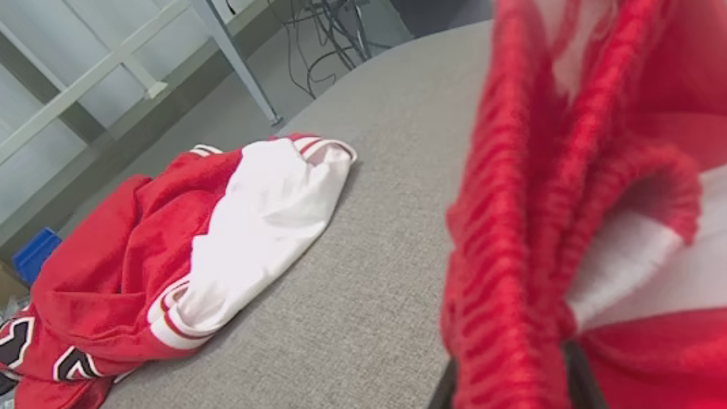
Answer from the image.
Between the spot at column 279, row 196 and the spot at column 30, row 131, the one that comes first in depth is the spot at column 279, row 196.
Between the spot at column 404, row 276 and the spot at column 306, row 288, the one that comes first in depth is the spot at column 404, row 276.
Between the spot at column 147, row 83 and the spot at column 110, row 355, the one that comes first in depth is the spot at column 110, row 355.
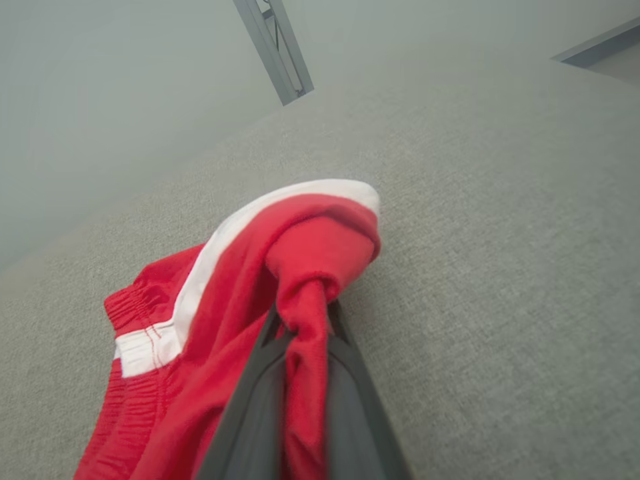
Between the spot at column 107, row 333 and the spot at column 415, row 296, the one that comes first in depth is the spot at column 415, row 296.
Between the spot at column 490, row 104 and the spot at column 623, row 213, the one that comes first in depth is the spot at column 623, row 213.
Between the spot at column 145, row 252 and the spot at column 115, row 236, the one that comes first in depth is the spot at column 145, row 252.
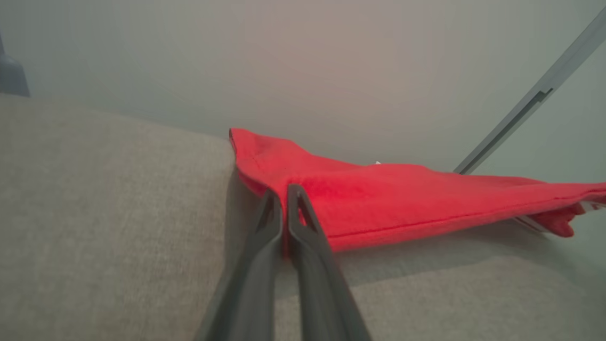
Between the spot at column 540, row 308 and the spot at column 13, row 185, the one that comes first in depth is the spot at column 13, row 185.
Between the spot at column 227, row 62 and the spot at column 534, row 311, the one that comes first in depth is the spot at column 534, row 311.
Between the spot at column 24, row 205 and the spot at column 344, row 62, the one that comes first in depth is the spot at column 24, row 205.
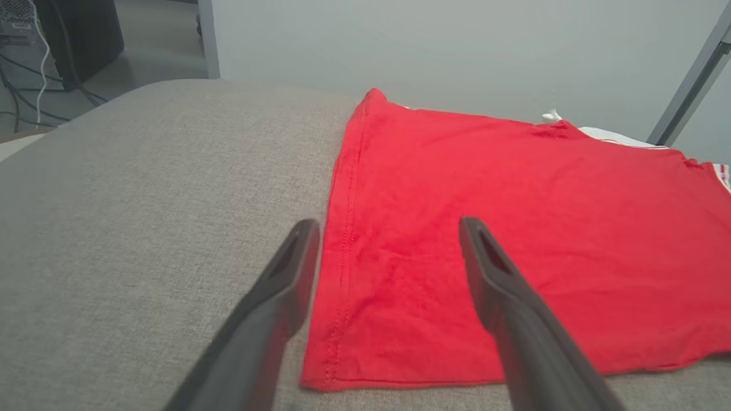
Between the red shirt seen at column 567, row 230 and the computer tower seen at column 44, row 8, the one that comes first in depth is the red shirt.
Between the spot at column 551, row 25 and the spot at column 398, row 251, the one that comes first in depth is the spot at column 398, row 251.
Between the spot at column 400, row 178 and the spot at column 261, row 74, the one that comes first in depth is the spot at column 400, row 178.
